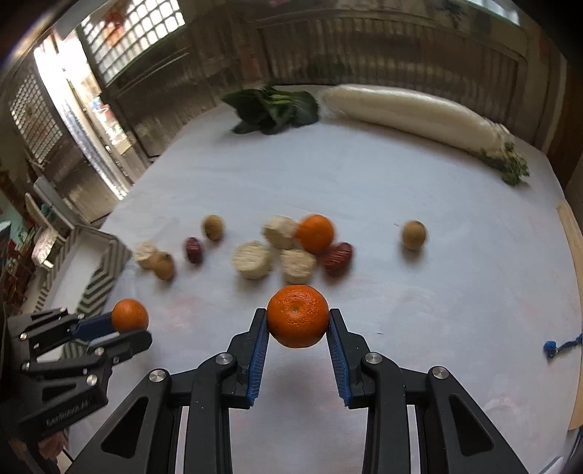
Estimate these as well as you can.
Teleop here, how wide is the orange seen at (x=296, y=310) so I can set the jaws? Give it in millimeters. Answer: About 31 millimeters.
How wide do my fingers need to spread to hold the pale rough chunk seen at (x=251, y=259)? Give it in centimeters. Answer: About 3.0 centimeters.
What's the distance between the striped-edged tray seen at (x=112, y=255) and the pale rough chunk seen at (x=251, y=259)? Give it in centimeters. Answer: About 19.0 centimeters.
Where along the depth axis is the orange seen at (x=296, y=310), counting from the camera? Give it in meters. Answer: About 0.107 meters.
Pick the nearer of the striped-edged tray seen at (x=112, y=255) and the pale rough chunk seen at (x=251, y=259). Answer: The pale rough chunk.
